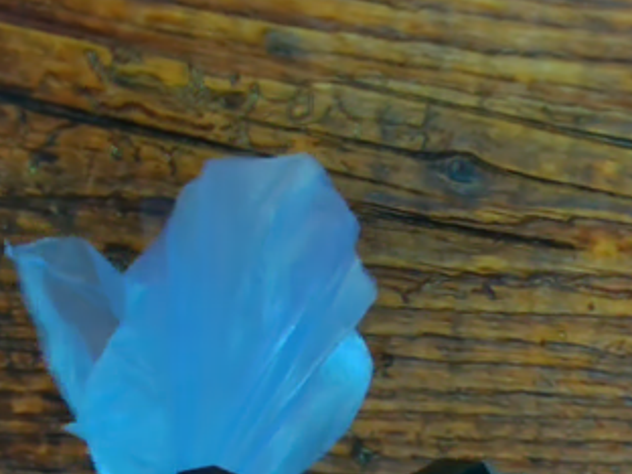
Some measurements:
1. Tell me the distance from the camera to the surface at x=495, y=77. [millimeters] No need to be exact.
736 millimeters
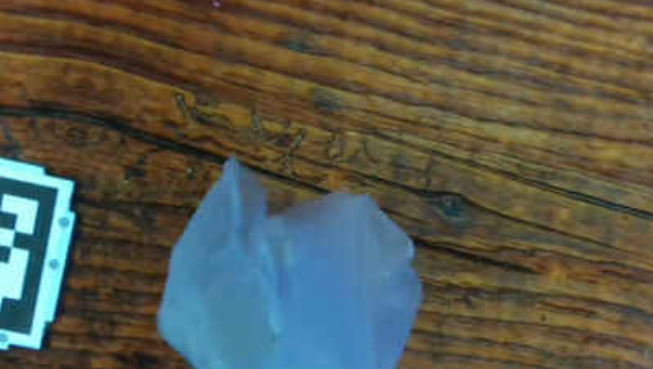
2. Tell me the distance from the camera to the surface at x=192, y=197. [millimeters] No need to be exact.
774 millimeters
